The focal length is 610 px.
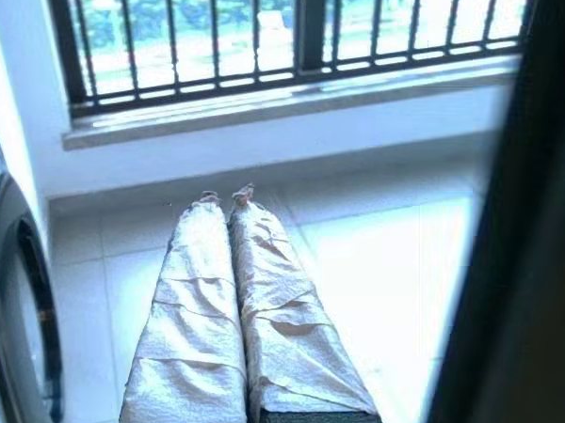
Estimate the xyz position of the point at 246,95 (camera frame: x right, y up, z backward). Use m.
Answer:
(-0.126, 0.382, -2.067)

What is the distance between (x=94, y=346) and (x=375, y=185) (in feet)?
3.543

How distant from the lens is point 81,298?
5.520 feet

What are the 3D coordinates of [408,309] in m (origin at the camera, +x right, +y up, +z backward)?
(0.325, -0.264, -1.688)

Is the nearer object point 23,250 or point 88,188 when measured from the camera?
point 23,250

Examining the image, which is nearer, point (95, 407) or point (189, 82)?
point (95, 407)

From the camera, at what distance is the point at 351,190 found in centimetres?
211.4

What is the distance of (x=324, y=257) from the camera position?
1.850 m

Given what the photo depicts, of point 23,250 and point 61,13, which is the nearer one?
point 23,250

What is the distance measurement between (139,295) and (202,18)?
885 mm

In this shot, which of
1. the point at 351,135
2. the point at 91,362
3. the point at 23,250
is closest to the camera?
the point at 23,250

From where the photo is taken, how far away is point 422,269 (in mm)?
1821

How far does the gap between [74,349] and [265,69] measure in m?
1.102

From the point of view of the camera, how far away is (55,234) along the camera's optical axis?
1867 mm

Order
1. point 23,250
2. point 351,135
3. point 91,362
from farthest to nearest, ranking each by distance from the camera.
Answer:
point 351,135, point 91,362, point 23,250

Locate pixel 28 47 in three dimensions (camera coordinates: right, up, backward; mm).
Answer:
(-707, 462, -1649)

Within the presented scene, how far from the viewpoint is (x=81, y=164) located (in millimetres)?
1865

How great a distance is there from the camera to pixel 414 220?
78.65 inches

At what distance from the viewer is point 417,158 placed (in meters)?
2.244

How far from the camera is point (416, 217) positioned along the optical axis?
2007mm

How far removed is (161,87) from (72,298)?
29.59 inches

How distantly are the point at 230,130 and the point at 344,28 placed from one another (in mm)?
505

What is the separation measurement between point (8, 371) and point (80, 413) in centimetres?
73.3
